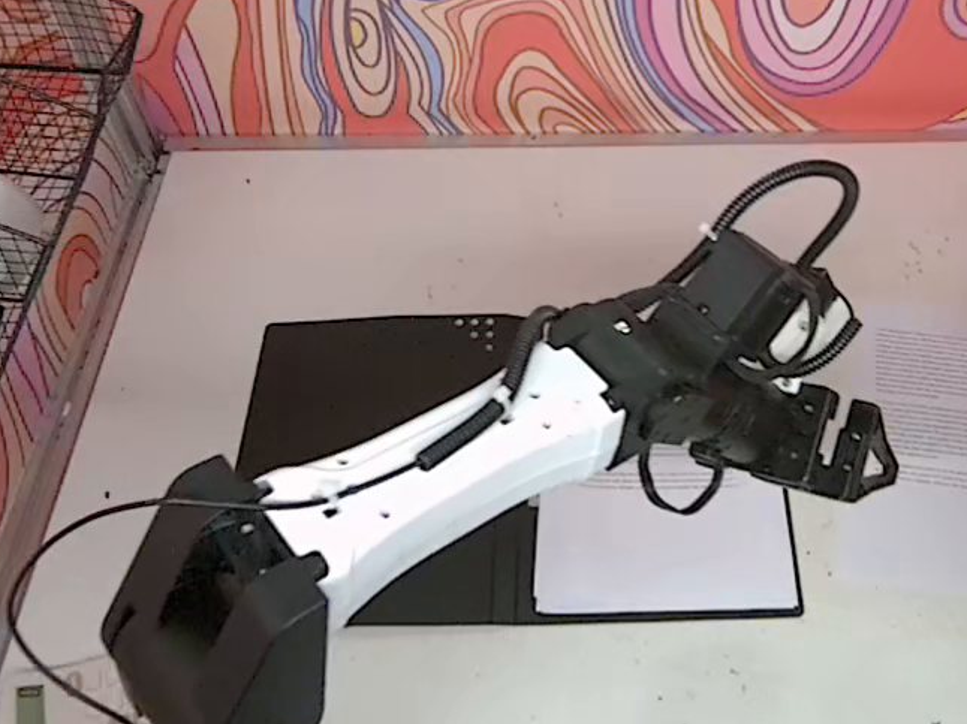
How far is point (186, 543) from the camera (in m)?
0.46
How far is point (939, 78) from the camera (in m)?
1.23
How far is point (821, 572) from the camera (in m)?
0.92
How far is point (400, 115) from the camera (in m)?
1.24
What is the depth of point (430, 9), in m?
1.15
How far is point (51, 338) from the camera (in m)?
1.08
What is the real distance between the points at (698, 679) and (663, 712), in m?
0.04
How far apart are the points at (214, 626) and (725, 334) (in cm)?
30.1
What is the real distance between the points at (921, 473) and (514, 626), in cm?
38.1
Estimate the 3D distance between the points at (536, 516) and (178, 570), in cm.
49.4
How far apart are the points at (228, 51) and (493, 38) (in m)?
0.28
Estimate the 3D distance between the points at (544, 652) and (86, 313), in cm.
61.3
